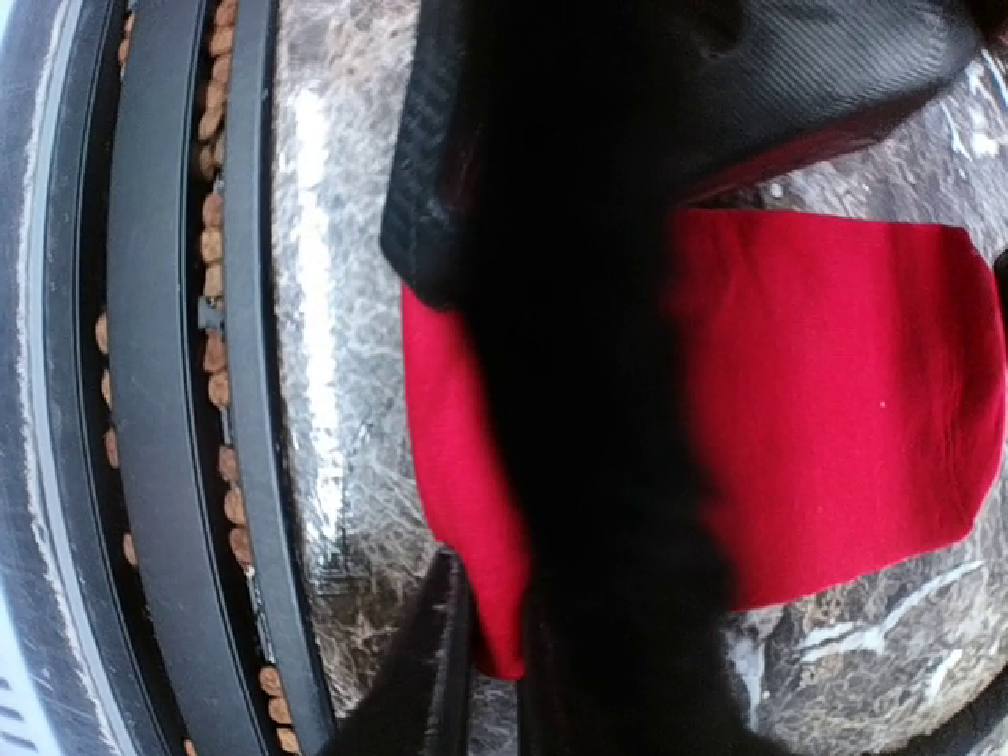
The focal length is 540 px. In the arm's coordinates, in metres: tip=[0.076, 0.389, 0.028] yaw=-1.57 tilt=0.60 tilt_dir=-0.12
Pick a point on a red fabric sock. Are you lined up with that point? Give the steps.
Red fabric sock: pixel (844, 342)
Going straight down, the gripper lands at: (493, 560)
Offset right in the picture ≈ 0.076 m
Offset up in the picture ≈ 0.037 m
Picture right, in the arm's axes = (cos(yaw), sin(yaw)) = (cos(-1.57), sin(-1.57)) = (0.001, -1.000)
Picture up, in the arm's axes = (-sin(yaw), cos(yaw)) = (1.000, 0.001)
Move = offset right × picture right + offset up × picture up = 0.076 × (0.001, -1.000) + 0.037 × (1.000, 0.001) = (0.037, -0.076) m
Target = tip + move = (0.076, 0.389) + (0.037, -0.076) = (0.113, 0.313) m
Length of the move = √(0.037² + (-0.076)²) = 0.085 m
Lined up (within 0.02 m)? 0.085 ≥ 0.02, so no
